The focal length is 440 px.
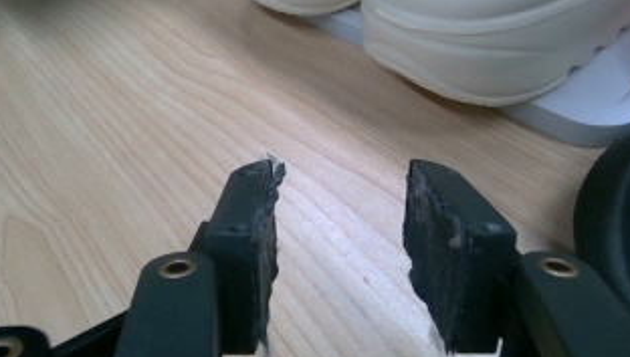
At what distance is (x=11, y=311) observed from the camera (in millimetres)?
173

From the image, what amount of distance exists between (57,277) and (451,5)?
0.598ft

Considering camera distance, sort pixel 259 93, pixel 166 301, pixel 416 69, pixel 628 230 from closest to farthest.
1. pixel 166 301
2. pixel 628 230
3. pixel 416 69
4. pixel 259 93

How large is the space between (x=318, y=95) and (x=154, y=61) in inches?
4.13

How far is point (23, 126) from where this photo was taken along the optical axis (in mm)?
238

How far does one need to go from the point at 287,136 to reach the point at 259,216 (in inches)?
4.85

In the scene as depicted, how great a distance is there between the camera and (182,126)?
216 millimetres

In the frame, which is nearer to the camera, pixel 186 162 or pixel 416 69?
pixel 416 69

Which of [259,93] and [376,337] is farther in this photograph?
[259,93]

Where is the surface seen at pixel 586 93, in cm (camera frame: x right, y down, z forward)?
(10.5, -3.3, 17.1)

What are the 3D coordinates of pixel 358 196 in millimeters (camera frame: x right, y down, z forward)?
(17, 7, 176)

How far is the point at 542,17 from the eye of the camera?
14.1 centimetres

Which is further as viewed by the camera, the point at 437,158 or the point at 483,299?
the point at 437,158

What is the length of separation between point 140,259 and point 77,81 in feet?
0.44

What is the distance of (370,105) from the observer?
202 millimetres

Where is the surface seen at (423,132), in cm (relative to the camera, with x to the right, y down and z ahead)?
(4.6, -2.0, 18.8)

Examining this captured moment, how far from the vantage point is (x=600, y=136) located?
0.16 m

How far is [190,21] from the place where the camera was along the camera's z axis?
267 millimetres

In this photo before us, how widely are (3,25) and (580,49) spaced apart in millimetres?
358

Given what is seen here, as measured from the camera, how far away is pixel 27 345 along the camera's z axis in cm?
5.6

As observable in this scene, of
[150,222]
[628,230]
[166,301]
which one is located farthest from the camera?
[150,222]

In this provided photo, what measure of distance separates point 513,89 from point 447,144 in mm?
34

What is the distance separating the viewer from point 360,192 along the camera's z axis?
177mm
